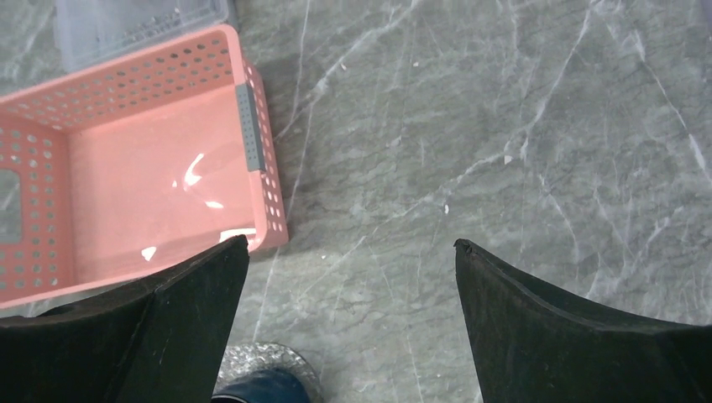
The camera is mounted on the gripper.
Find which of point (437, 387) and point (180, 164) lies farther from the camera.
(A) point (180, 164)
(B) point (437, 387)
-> A
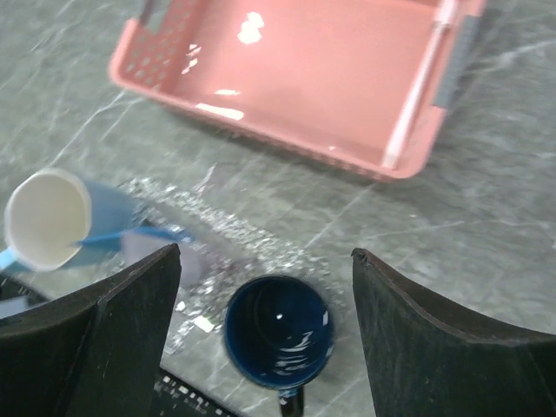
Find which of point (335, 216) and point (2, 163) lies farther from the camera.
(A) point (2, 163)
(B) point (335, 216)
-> A
